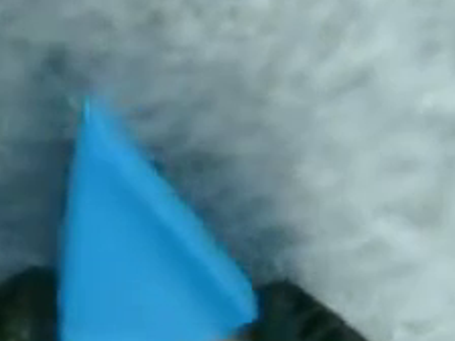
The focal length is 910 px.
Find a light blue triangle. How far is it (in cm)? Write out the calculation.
Position in the image: (131, 248)
Endpoints: (57, 272), (253, 291)
Span in the image = sqrt((253 - 57)^2 + (291 - 272)^2) = 197 px
True span ≈ 2.5 cm
Distance = focal length * true span / span in the image = 910 * 2.5 / 197 = 11.5 cm
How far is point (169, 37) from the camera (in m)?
0.11
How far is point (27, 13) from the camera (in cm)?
10.6
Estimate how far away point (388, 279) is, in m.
0.12
